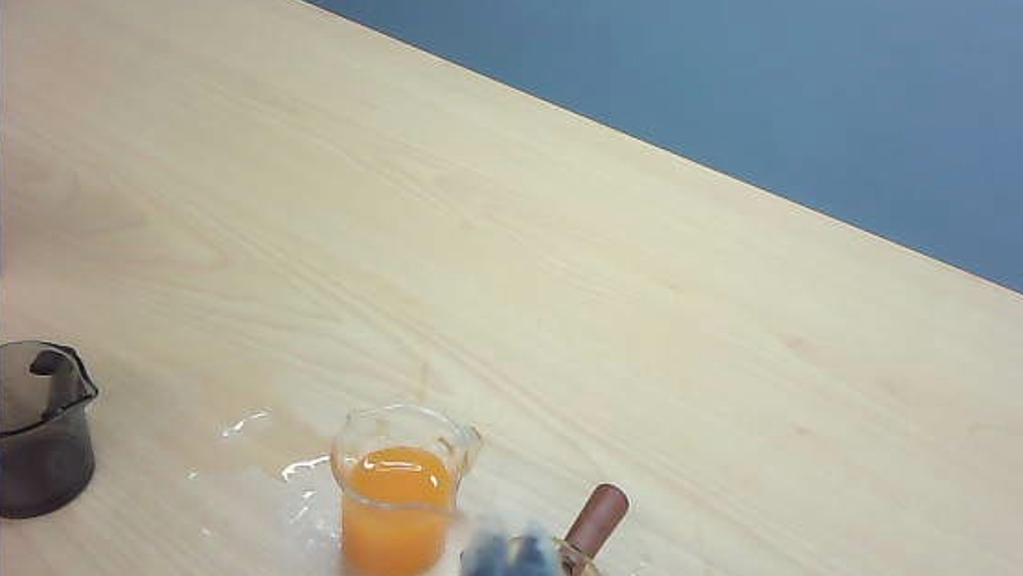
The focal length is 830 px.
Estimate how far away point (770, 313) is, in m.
0.613
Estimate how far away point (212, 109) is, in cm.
70.5
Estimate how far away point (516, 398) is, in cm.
50.0
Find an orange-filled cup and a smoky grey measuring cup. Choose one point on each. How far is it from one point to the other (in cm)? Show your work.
Orange-filled cup: at (398, 497), depth ≈ 38.0 cm
Smoky grey measuring cup: at (34, 422), depth ≈ 39.8 cm
Difference across the image ≈ 18.0 cm
Depth difference = 39.8 - 38.0 = 1.8 cm
Distance = √(difference across the image² + depth difference²) = √(18.0² + 1.8²) = 18.1 cm
